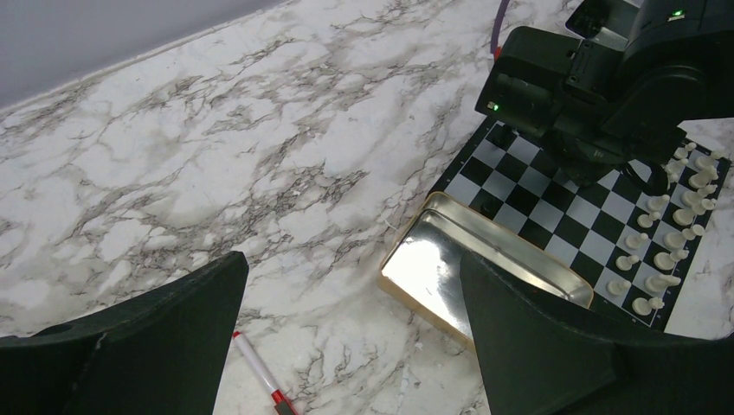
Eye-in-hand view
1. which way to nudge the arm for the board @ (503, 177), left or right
Right
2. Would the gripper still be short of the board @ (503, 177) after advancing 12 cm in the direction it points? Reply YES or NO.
YES
